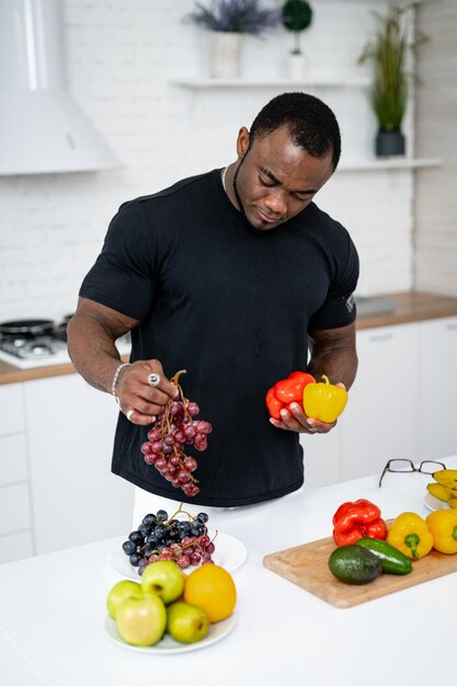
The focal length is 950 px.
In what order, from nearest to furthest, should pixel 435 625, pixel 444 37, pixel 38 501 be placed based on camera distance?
pixel 435 625, pixel 38 501, pixel 444 37

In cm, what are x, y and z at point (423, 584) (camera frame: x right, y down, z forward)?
(35, 43, 169)

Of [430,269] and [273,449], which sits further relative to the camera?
[430,269]

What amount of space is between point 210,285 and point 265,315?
148 mm

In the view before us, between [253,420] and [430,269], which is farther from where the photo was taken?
[430,269]

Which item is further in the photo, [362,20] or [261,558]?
[362,20]

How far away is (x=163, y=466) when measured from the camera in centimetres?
171

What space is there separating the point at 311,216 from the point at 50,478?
161cm

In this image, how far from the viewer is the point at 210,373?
2.11 metres

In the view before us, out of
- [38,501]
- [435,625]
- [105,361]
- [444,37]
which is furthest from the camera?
[444,37]

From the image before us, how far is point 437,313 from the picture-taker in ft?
14.2

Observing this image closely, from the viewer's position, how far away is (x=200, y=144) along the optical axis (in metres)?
4.24

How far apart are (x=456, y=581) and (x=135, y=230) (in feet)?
3.22

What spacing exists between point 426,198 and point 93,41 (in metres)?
1.94

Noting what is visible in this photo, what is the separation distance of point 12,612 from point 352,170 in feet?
11.5

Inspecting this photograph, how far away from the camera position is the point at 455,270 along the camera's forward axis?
4730 millimetres

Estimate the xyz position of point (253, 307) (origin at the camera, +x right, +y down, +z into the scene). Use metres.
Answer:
(0.06, -0.08, 2.11)

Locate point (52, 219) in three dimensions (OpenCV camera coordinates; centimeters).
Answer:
(-73, -51, 390)

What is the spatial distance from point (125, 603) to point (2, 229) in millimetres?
2611

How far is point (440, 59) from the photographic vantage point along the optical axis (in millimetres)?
4633

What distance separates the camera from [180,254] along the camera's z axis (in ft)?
6.81

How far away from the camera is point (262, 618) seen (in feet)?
5.12

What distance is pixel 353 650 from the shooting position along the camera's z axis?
1.46 m
